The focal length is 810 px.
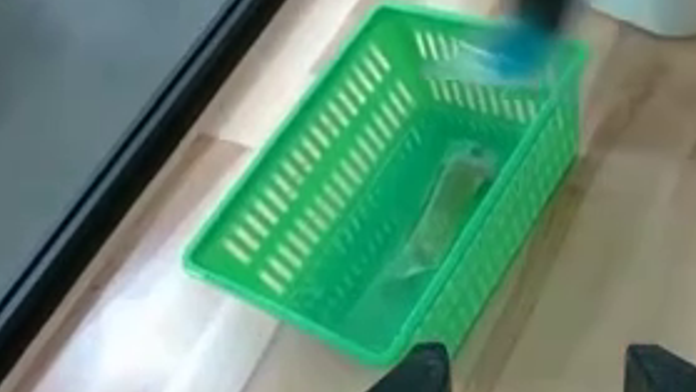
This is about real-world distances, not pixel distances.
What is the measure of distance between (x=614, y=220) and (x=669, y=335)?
0.187ft

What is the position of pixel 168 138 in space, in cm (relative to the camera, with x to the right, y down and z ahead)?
(-9.7, -3.1, 46.9)

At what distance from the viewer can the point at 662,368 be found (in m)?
0.091

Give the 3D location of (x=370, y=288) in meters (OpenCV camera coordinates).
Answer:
(0.011, 0.040, 0.354)

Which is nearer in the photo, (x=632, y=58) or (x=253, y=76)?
(x=632, y=58)

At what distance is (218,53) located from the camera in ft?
1.588

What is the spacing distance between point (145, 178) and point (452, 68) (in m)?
0.188

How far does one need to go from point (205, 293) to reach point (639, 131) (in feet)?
0.712

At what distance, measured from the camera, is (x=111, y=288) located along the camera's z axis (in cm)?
43.0

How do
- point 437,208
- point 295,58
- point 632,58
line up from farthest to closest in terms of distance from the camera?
point 295,58, point 632,58, point 437,208

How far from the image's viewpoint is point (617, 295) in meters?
0.304

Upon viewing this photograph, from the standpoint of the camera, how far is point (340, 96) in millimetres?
371

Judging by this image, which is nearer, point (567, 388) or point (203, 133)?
point (567, 388)

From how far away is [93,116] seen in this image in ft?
6.824

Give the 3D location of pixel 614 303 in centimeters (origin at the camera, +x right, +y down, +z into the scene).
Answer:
(10.4, 4.2, 30.3)

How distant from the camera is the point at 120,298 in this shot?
0.423m

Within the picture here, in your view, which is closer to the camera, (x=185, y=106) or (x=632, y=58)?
(x=632, y=58)

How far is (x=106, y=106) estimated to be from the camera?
82.11 inches

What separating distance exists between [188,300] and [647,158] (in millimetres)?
225

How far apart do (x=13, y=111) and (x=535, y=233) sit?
2.127 meters

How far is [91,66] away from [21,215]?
0.466 metres

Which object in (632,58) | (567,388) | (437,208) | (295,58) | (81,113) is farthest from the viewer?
(81,113)

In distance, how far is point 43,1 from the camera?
2.518 metres
